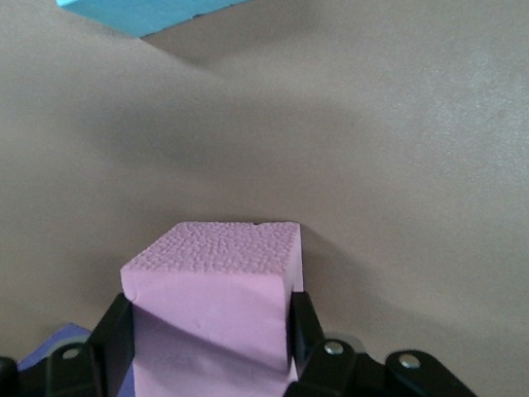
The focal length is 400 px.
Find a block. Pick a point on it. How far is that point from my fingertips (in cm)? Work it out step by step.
Where the fingertips would meet: pixel (213, 307), depth ≈ 16.4 cm
Block: pixel (211, 288), depth ≈ 13.5 cm
Forward = object depth - fingertip depth = 13.5 - 16.4 = -2.9 cm
Right of the fingertips ≈ 0.1 cm
Down from the fingertips ≈ -1.7 cm
Distance = √(forward² + right² + down²) = √((-2.9)² + 0.1² + (-1.7)²) = 3.4 cm
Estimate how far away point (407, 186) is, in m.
0.172
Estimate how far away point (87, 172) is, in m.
0.209
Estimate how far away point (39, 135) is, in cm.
21.3
